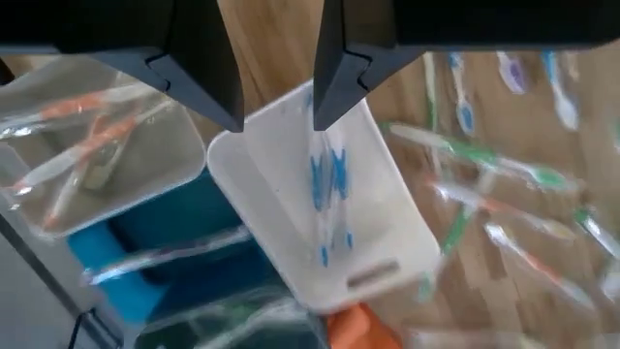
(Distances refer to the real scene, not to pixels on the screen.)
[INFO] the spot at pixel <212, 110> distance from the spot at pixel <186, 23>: 1 inch.
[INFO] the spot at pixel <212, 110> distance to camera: 3 inches.
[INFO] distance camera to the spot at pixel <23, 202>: 11 inches.
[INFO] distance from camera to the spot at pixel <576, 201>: 13 inches.
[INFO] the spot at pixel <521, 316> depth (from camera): 15 inches.
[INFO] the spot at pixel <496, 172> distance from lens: 13 inches.
